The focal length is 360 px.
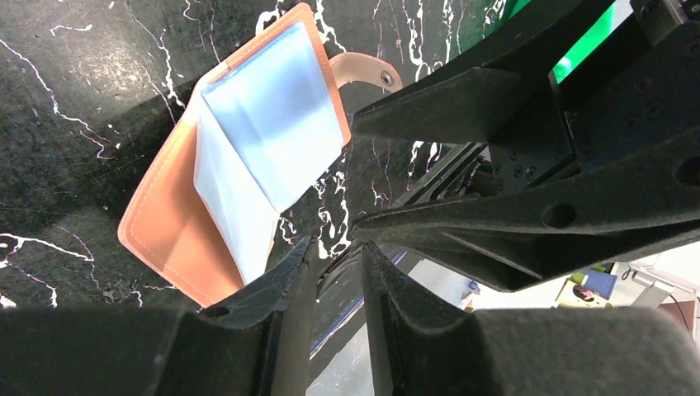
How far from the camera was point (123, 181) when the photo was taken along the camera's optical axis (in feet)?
0.528

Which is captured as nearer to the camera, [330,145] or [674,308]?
[330,145]

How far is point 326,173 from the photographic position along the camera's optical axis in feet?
0.888

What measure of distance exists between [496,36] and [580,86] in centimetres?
4.0

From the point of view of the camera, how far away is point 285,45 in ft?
0.615

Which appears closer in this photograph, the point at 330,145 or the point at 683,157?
the point at 683,157

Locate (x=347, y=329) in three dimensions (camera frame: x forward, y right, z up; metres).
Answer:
(0.412, 0.004, -0.148)

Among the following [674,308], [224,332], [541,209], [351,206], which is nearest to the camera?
[224,332]

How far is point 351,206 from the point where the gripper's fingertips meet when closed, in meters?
0.167

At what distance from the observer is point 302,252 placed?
0.405 feet

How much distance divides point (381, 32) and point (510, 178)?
5.72 inches

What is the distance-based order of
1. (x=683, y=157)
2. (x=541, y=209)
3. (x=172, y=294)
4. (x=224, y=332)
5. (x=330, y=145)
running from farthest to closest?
(x=330, y=145) → (x=172, y=294) → (x=541, y=209) → (x=683, y=157) → (x=224, y=332)

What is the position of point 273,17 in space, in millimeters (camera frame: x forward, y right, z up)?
(185, -36, 96)

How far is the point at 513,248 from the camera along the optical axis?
14.4 centimetres

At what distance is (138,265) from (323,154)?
0.128m

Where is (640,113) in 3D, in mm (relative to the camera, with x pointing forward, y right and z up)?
(115, 97, 29)

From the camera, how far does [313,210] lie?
27.8cm

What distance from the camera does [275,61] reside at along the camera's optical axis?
0.610 ft

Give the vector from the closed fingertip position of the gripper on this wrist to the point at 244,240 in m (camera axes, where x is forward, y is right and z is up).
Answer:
(0.041, -0.050, -0.003)

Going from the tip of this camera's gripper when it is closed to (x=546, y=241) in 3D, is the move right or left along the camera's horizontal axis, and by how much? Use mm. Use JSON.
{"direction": "right", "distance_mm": 84}

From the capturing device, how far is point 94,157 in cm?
14.8

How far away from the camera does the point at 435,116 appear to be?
0.559 feet

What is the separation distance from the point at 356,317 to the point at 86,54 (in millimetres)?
359

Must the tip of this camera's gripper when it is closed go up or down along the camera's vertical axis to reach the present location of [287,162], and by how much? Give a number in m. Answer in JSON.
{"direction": "up", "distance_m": 0.042}

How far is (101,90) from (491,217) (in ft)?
0.515

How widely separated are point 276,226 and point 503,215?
0.518 feet

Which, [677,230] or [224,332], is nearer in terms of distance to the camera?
[224,332]
